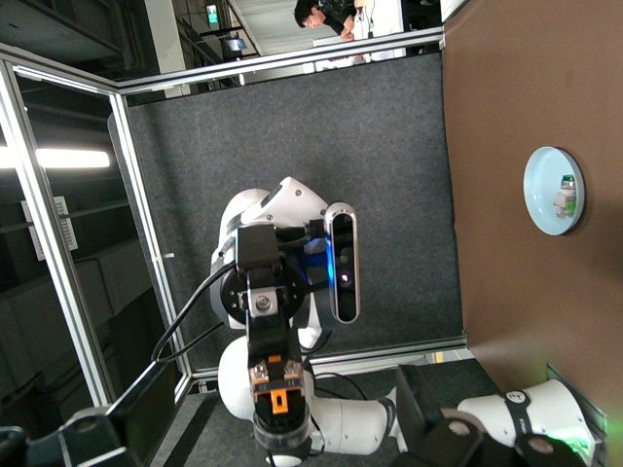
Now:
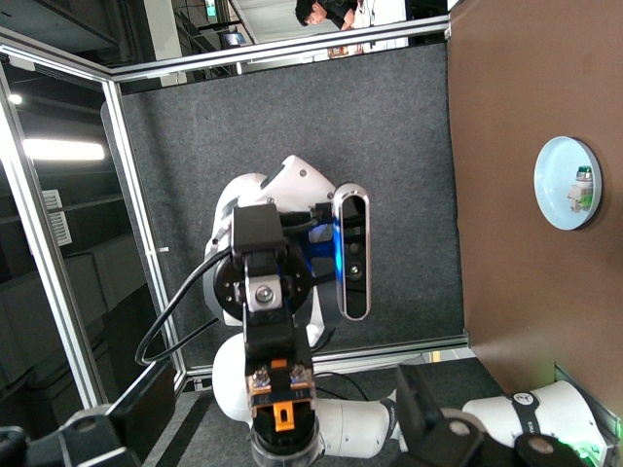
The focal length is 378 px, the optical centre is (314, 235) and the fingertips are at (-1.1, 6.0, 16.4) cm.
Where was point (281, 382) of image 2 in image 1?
[276, 374]
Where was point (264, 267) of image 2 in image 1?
[263, 280]
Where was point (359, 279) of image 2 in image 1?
[349, 287]
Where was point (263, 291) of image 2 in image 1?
[262, 300]
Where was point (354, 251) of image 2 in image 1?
[344, 262]
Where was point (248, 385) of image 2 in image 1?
[250, 376]
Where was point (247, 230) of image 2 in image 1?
[249, 249]
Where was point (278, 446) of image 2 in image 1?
[276, 426]
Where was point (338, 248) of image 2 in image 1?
[330, 260]
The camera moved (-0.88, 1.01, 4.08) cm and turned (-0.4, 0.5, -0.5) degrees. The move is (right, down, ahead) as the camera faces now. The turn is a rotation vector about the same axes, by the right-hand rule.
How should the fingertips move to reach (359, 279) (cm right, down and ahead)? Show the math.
Same point in image 1: (349, 287)
Lens distortion: small
Corrected for the turn = (349, 287) rotated by (0.4, -0.5, 0.5) degrees = (345, 285)
Shift in x = 345 - 359 = -14 px
Pixels from centre = 345 - 314 = 31 px
Depth = (focal length · move right - pixels from centre · move ahead) / shift = (378 · (-0.88) - 31 · 4.08) / (-14) = (-332.64 - 126.48) / (-14) = -459.12 / (-14) = 32.8 cm
Right of the camera = (x - centre x) · depth / focal length = (359 - 314) · 32.8 / 378 = 3.9 cm
Down from the camera = (y - centre y) · depth / focal length = (279 - 235) · 32.8 / 378 = 3.8 cm
From the fingertips = (right, down, depth) - fingertips = (3.9, 3.8, 32.8) - (-1.1, 6.0, 16.4) = (5.0, -2.2, 16.4) cm
Would the fingertips close on that exact spot? no
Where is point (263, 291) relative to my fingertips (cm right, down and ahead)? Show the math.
Same point in image 1: (262, 300)
Lens distortion: small
Corrected for the turn = (262, 300) rotated by (0.4, -0.5, 0.5) degrees = (258, 297)
Shift in y = 297 - 291 = 6 px, too small to triangulate
Depth ≈ 19.4 cm
Right of the camera = (x - centre x) · depth / focal length = (263 - 314) · 19.4 / 378 = -2.6 cm
Down from the camera = (y - centre y) · depth / focal length = (291 - 235) · 19.4 / 378 = 2.9 cm
From the fingertips = (right, down, depth) - fingertips = (-2.6, 2.9, 19.4) - (-1.1, 6.0, 16.4) = (-1.5, -3.1, 3.0) cm
Would the fingertips close on that exact spot? no
